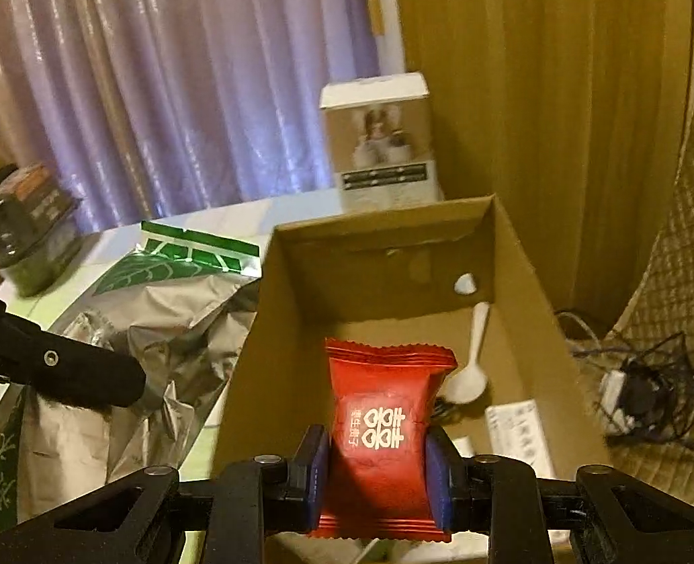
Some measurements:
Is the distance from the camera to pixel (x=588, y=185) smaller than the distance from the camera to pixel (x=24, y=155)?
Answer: yep
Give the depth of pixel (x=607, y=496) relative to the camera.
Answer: 2.9 in
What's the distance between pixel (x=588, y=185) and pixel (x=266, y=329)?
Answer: 26.5 in
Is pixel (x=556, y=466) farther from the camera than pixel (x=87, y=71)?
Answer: nope
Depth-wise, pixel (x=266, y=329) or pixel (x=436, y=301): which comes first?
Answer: pixel (x=266, y=329)
